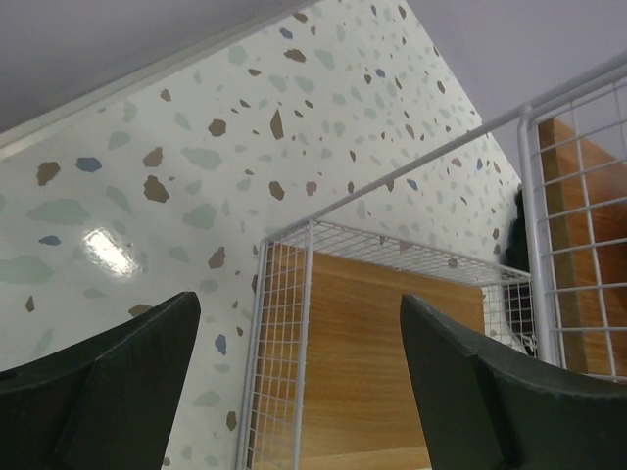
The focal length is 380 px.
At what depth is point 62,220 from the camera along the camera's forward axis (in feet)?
0.853

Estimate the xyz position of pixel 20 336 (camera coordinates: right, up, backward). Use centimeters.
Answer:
(-18.6, -6.1, -23.5)

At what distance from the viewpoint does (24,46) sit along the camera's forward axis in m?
0.241

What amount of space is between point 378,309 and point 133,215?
235 millimetres

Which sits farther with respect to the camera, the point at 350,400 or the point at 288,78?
the point at 288,78

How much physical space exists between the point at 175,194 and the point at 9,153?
0.109 m

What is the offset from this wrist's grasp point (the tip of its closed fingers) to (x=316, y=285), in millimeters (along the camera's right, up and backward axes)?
(6, -18, -198)

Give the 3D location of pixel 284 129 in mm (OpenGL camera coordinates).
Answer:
(-35, 107, -378)

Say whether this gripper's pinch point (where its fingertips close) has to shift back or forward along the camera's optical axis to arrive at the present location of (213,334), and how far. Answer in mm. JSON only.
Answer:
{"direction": "forward", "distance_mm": 150}

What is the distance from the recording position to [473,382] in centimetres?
8.0

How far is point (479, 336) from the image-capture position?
3.89 inches

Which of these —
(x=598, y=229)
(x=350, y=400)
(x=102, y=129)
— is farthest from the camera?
(x=350, y=400)

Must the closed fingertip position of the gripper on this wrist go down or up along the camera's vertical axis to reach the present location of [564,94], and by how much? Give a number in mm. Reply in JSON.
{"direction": "up", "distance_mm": 76}

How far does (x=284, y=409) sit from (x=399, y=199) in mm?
261

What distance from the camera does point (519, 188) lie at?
0.591 meters

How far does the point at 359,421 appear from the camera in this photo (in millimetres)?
337

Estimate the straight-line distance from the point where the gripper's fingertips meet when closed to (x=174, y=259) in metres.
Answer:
0.180

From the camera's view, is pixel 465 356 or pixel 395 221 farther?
pixel 395 221

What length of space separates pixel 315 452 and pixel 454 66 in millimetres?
549

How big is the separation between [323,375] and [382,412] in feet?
0.243

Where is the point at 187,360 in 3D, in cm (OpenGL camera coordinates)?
(-4.7, -4.3, -13.4)

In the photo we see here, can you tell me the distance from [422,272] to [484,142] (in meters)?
0.268

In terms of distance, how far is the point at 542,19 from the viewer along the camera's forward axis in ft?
1.606

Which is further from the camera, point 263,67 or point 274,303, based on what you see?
point 263,67

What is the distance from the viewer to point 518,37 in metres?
0.517

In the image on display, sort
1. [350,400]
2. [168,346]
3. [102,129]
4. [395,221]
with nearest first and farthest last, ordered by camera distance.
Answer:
[168,346] < [102,129] < [350,400] < [395,221]

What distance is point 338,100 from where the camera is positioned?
0.427m
